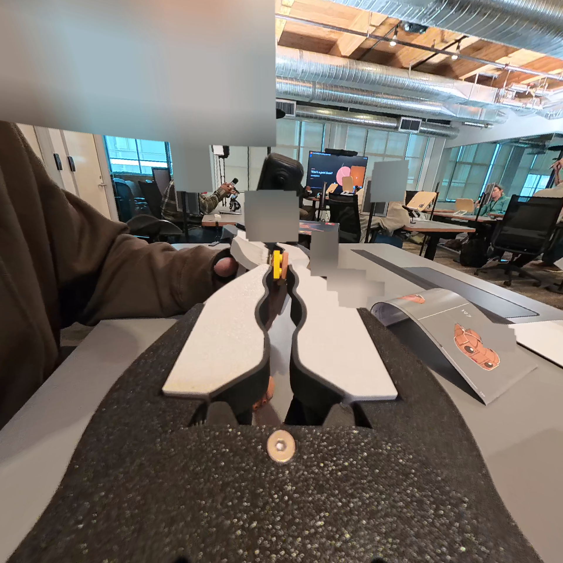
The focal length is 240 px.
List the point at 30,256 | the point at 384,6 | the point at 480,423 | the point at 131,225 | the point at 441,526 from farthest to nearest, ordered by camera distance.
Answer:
the point at 384,6
the point at 131,225
the point at 30,256
the point at 480,423
the point at 441,526

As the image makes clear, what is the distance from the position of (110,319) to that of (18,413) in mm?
146

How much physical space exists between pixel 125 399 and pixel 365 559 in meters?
0.060

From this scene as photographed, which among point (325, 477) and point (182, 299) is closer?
point (325, 477)

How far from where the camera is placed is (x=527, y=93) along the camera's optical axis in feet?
15.941

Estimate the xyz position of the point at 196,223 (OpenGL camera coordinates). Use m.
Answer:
(-0.703, 0.479, -1.963)

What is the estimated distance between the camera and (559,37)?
249.8 centimetres

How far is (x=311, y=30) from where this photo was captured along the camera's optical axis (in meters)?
3.943

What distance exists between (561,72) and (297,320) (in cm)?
710.1

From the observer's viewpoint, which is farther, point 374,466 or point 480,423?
point 480,423

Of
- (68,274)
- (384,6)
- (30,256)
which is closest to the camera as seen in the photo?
(30,256)

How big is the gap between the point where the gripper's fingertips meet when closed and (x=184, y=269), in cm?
22.2

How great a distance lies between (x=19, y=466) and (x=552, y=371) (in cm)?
50.1

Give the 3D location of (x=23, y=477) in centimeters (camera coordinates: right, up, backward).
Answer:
(-16.6, -12.6, -15.2)

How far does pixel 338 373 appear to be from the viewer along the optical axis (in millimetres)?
69

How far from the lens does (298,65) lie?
3.941m

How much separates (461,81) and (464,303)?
21.883 ft

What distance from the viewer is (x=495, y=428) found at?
0.201m

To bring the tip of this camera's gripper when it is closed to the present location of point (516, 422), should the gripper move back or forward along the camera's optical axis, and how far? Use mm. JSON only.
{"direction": "forward", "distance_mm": 64}

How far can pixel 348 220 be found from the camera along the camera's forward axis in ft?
7.605

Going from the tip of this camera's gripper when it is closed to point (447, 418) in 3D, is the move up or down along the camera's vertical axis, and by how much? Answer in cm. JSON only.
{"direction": "down", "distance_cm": 4.3}

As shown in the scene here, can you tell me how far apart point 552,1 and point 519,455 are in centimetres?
419.4

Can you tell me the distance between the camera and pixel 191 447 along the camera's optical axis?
0.161ft

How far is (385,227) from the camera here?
7.309ft

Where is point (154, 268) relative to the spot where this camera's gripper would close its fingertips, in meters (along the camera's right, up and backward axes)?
(-0.174, 0.009, -0.181)

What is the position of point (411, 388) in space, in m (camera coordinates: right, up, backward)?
(0.036, -0.030, -0.066)

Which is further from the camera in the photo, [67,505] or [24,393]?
[24,393]
